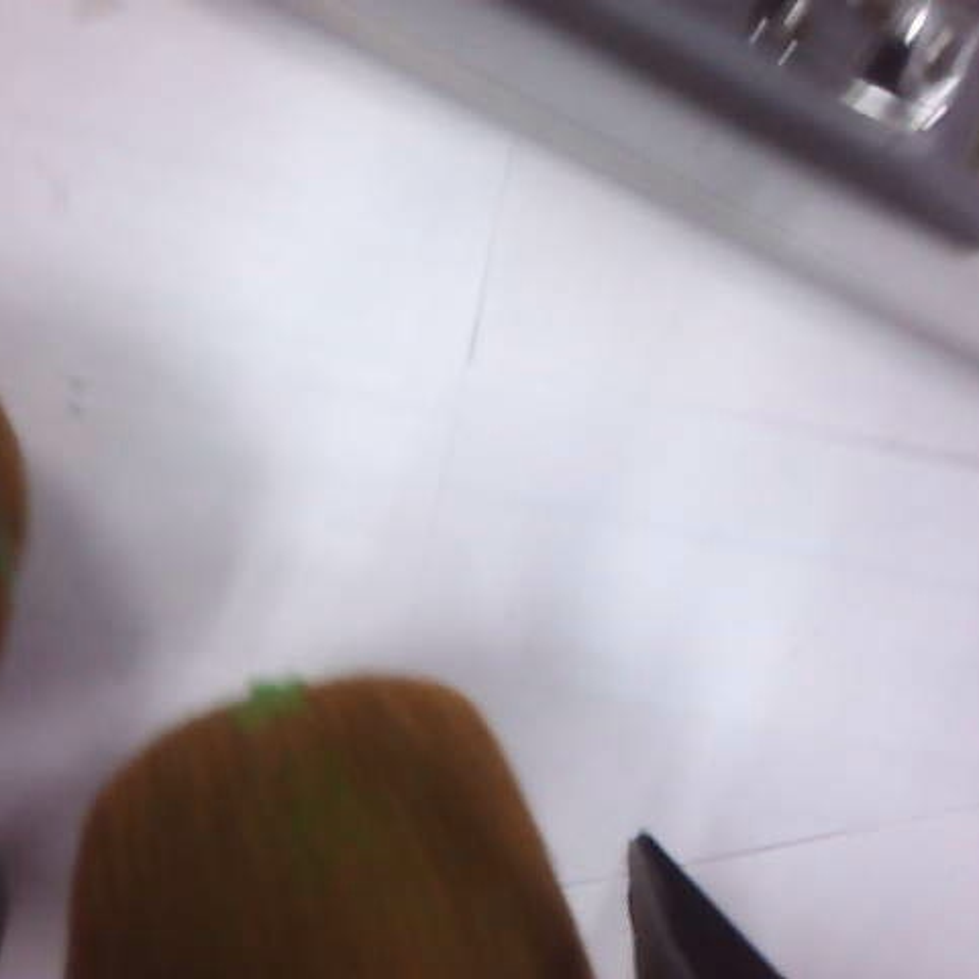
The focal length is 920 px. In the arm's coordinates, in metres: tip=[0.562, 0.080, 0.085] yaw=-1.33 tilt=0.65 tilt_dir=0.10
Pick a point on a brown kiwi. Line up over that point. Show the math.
Brown kiwi: at (308, 814)
Spot straight below the gripper: (314, 847)
Offset right in the image ~ -0.001 m
Offset up in the image ~ 0.004 m
Image right, in the arm's axes = (cos(yaw), sin(yaw)) = (cos(-1.33), sin(-1.33)) = (0.238, -0.971)
Image up, in the arm's axes = (-sin(yaw), cos(yaw)) = (0.971, 0.238)
Move = offset right * image right + offset up * image up = -0.001 * (0.238, -0.971) + 0.004 * (0.971, 0.238) = (0.004, 0.002) m
Target = tip + move = (0.562, 0.080) + (0.004, 0.002) = (0.566, 0.082) m
Length of the move = sqrt(0.004**2 + 0.002**2) = 0.004 m
Already lined up (within 0.02 m)? 0.004 < 0.02, so yes
